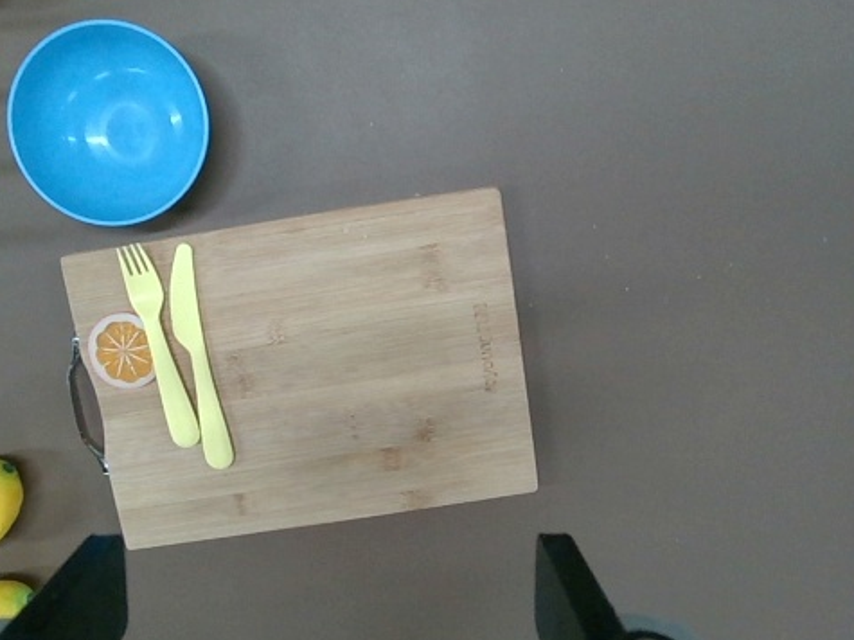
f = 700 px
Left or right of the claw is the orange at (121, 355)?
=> left
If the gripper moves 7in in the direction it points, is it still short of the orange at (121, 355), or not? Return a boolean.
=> true
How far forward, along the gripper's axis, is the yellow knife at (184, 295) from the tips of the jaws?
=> 354mm
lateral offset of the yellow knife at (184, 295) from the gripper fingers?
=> left 132mm
